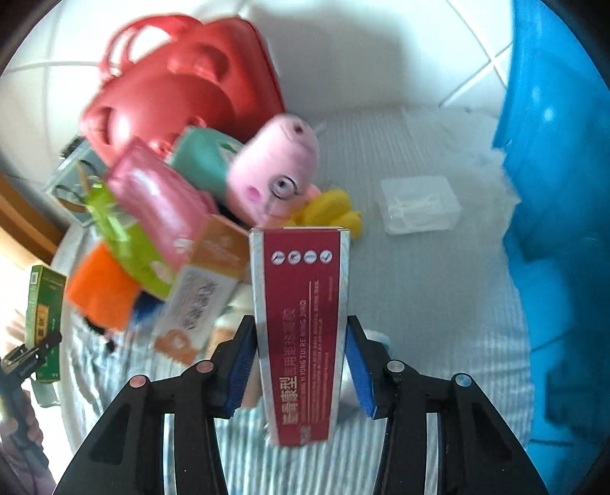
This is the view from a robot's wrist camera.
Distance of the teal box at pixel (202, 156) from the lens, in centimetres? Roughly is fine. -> 21 centimetres
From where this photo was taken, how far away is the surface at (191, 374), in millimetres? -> 69 millimetres
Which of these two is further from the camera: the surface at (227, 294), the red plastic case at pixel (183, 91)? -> The red plastic case at pixel (183, 91)
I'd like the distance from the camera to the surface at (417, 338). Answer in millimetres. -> 172 millimetres
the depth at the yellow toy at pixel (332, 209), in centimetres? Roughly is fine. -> 23 centimetres
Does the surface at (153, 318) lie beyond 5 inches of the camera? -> Yes
